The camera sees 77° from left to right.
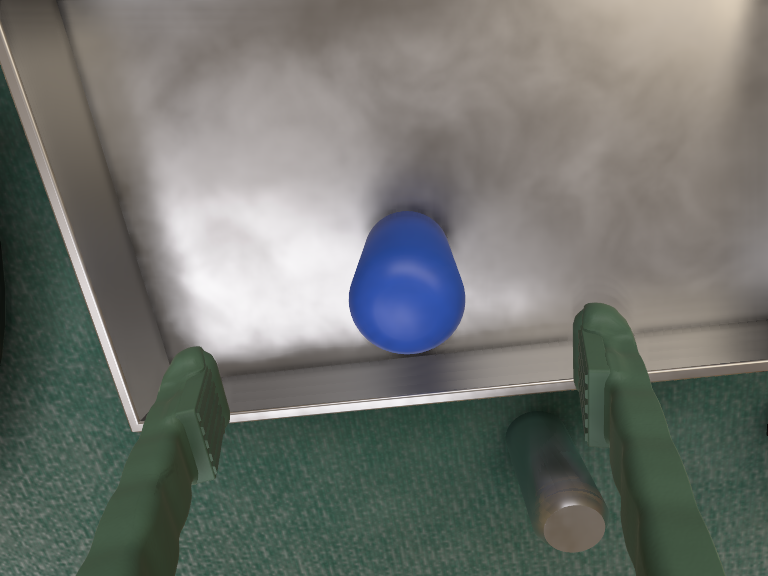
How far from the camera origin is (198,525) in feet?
1.290

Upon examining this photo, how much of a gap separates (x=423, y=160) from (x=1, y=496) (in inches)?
16.89

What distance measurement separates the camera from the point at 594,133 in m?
0.278

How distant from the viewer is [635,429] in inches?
4.25

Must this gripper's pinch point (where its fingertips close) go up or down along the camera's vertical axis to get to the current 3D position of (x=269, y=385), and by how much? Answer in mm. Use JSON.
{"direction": "down", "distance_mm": 37}

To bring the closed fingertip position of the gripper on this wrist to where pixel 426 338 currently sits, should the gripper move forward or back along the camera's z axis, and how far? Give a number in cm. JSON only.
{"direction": "forward", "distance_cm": 4.2}

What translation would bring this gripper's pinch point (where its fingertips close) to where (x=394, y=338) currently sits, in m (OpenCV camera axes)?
(0.001, -0.005, 0.041)

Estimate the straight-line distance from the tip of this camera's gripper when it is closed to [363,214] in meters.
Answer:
0.145

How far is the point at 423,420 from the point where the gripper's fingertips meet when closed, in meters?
0.192

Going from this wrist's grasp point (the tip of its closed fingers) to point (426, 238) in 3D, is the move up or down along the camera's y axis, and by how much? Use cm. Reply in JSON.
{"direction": "up", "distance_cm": 5.2}

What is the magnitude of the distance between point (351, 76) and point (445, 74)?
0.053 meters

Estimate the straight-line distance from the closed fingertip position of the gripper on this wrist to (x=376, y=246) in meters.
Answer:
0.073

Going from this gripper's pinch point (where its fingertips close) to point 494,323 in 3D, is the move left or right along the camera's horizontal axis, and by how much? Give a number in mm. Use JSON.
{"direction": "right", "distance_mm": 70}

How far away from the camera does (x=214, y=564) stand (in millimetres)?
406

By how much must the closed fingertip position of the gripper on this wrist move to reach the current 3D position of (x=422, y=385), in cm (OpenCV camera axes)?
(2.0, 3.1, 11.7)

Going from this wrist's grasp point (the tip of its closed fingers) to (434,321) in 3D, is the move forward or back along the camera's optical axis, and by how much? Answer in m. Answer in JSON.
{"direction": "forward", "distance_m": 0.038}

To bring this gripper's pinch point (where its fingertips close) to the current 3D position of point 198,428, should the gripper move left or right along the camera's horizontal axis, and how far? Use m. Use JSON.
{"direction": "left", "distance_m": 0.058}

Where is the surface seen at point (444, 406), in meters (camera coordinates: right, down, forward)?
(0.044, 0.086, 0.347)

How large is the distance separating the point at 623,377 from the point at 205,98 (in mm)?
264

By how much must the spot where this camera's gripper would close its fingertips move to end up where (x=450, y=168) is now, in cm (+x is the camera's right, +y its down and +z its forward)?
(3.6, -9.9, 11.3)
